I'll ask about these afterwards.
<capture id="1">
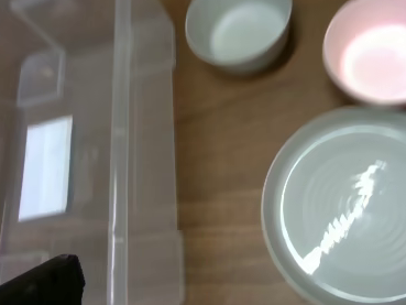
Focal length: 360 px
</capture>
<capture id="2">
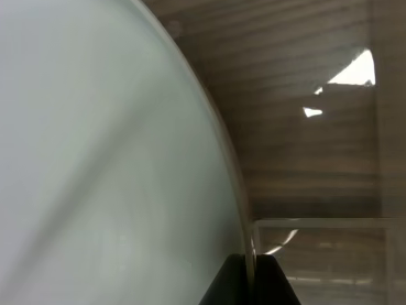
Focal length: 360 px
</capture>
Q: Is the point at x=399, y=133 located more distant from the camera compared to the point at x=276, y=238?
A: No
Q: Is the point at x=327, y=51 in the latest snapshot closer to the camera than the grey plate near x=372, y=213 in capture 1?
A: Yes
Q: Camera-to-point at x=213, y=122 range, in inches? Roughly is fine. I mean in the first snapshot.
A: 16
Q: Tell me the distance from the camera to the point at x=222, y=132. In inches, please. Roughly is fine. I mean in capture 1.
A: 16
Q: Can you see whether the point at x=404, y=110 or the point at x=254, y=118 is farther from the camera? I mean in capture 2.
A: point at x=254, y=118
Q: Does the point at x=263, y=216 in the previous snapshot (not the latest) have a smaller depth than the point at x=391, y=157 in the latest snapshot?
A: No
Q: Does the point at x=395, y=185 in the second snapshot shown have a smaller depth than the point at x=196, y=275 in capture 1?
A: Yes
